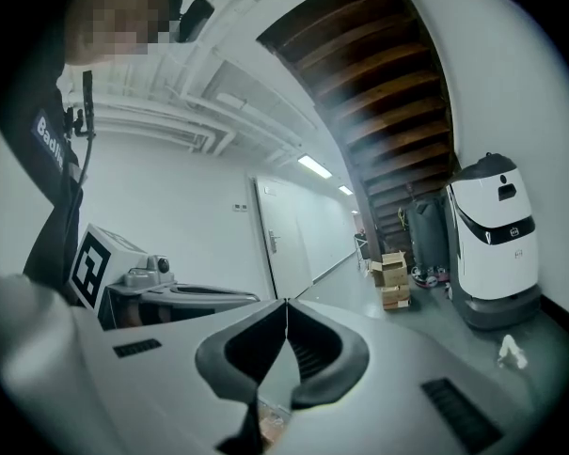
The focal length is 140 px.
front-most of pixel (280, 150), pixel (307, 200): Pixel (280, 150)
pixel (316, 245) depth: 10ft
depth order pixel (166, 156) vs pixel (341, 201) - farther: Pixel (341, 201)
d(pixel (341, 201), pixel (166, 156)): 17ft
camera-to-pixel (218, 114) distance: 4ft
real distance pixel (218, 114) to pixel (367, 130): 5ft
